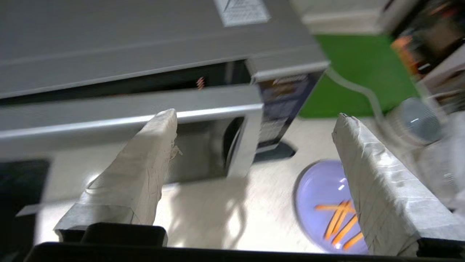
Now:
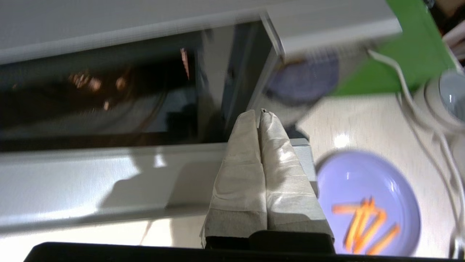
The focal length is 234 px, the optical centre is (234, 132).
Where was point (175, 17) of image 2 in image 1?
[200, 59]
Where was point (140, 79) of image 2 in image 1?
hidden
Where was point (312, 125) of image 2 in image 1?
[300, 140]
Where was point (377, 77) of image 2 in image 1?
[354, 103]
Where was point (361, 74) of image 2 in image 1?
[340, 100]
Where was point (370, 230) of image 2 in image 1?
[346, 225]
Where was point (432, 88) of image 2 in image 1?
[396, 112]
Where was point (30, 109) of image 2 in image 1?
hidden
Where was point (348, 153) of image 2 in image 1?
[328, 161]
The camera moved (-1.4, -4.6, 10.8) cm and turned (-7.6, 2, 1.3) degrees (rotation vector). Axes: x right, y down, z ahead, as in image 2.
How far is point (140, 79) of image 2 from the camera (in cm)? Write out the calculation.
Match in image 1: hidden, so can't triangulate
Depth ~ 37.0 cm
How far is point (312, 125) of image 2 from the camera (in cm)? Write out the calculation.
Match in image 1: (300, 140)
Lens distortion: small
With the camera's turn undone = (300, 140) rotated by (7.6, -2, -1.3) degrees = (291, 108)
Shift in x = 291 - 312 = -21 px
Pixels from centre = 291 - 234 = 57 px
Depth = (focal length * move right - pixels from centre * move ahead) / shift = (234 * (-1.4) - 57 * 10.8) / (-21) = (-327.6 - 615.6) / (-21) = -943.2 / (-21) = 44.9 cm
